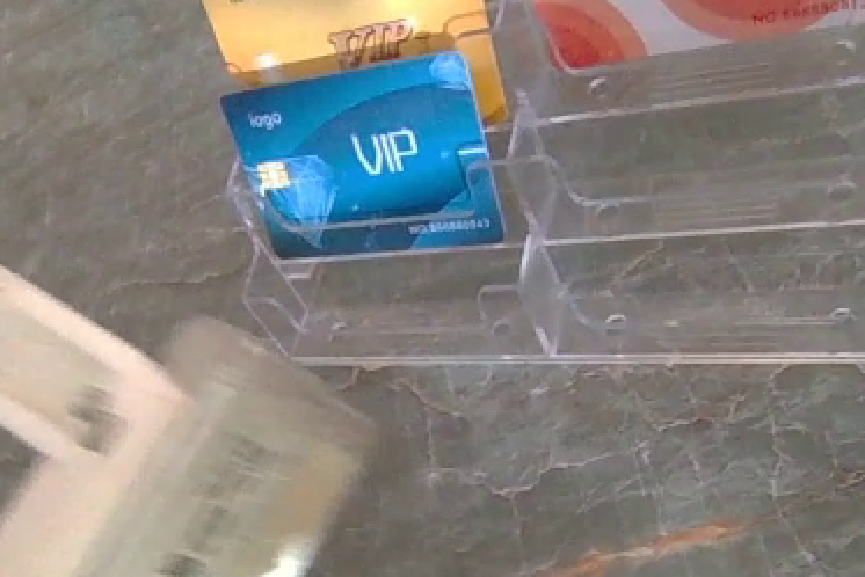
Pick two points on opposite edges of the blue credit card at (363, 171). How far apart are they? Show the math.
Actual span: about 5.3 cm
Endpoints: (344, 73), (379, 250)
Apparent span = sqrt((379 - 344)^2 + (250 - 73)^2) = 180 px
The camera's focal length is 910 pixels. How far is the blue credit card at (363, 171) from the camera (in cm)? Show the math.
Depth = focal length * actual span / apparent span = 910 * 5.3 / 180 = 26.8 cm
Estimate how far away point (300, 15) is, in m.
0.260
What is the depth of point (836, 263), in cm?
24.4
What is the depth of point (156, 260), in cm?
37.3
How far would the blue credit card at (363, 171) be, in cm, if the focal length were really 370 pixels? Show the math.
Depth = focal length * actual span / apparent span = 370 * 5.3 / 180 = 10.9 cm
